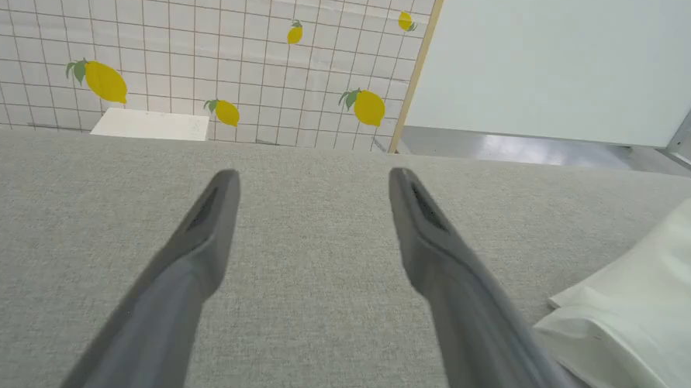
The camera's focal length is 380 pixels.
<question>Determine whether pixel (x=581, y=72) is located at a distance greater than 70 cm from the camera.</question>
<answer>Yep.</answer>
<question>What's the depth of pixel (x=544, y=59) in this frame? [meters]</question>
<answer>It's 1.126 m away.</answer>
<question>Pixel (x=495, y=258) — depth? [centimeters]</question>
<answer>The camera is 29.9 cm from pixel (x=495, y=258).</answer>
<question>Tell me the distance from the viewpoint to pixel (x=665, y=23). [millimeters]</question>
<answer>Maybe 1146 mm.</answer>
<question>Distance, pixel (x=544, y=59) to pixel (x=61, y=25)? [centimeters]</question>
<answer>I'd say 121.5 cm.</answer>
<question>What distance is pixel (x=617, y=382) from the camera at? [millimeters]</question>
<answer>The depth is 231 mm.</answer>
